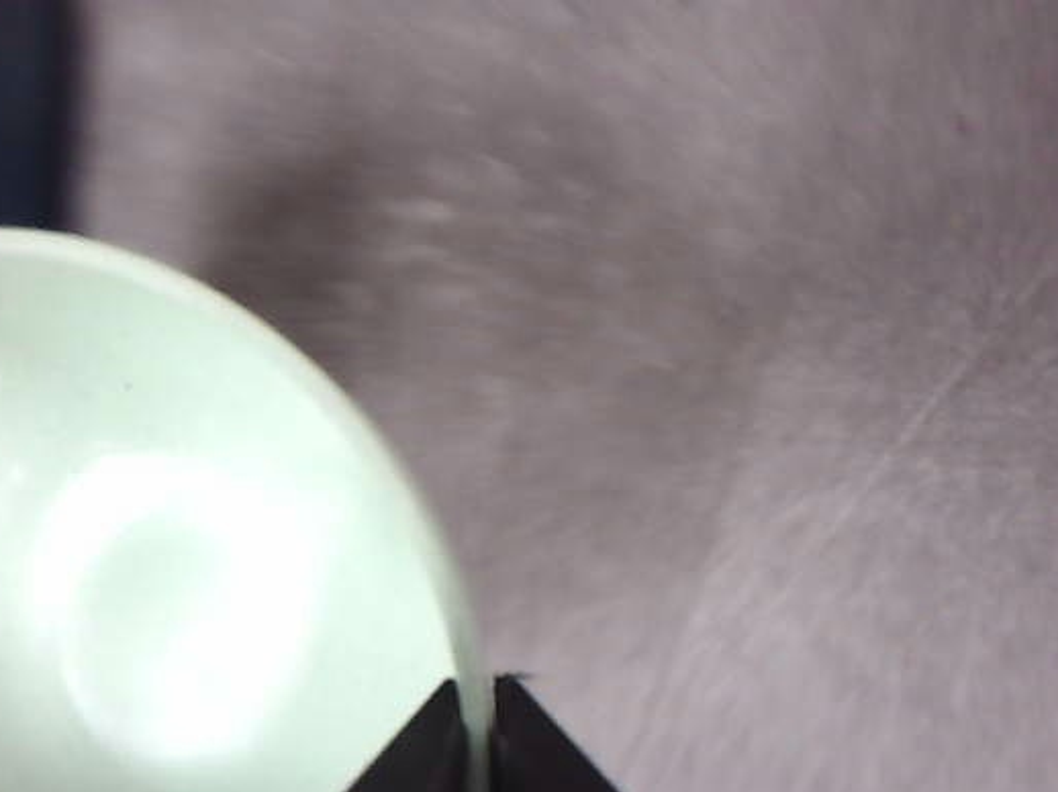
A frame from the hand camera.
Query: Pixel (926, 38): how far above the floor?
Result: Its height is 0.0 cm.
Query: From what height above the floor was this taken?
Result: The camera is at 21.4 cm.
